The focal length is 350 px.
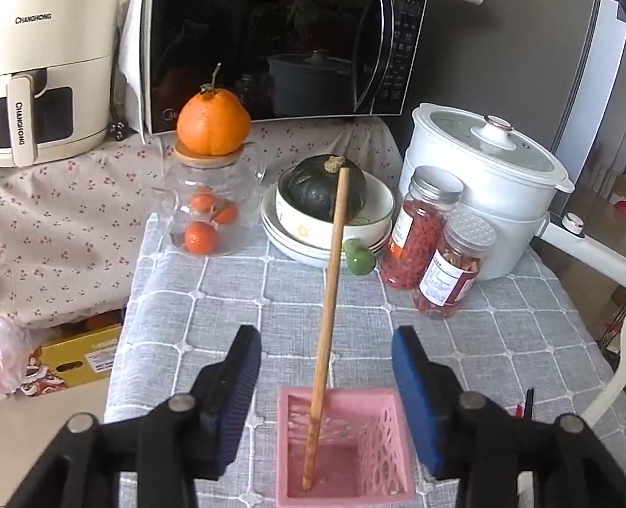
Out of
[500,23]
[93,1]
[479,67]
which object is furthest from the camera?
[479,67]

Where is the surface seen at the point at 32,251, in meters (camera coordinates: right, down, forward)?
(-0.427, -0.001, 0.408)

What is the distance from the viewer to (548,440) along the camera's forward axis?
6.1 cm

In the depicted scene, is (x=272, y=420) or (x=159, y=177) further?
(x=159, y=177)

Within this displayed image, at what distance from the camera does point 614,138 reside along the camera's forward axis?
560 mm

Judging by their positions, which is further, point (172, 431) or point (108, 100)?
point (108, 100)

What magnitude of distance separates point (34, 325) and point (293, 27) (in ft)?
1.938

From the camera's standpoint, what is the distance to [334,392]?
0.667 ft

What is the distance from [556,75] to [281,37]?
48.9 cm

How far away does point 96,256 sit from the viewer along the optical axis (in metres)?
0.491

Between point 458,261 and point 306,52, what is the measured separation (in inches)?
14.10

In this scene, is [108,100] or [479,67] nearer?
[108,100]

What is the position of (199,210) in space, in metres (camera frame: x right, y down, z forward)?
(-0.136, -0.051, 0.405)

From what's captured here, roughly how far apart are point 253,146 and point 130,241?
253 millimetres

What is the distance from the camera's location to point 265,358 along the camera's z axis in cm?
32.4

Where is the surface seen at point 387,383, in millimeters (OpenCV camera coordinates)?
(71, 126, 319)

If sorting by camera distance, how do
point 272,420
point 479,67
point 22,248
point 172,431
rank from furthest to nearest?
point 479,67 → point 22,248 → point 272,420 → point 172,431

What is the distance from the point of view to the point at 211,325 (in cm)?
34.4

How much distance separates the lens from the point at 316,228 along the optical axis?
387 millimetres

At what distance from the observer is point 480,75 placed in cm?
60.2

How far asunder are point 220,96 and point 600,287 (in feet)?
4.619

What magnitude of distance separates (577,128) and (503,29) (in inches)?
9.74

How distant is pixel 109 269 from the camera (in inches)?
20.07
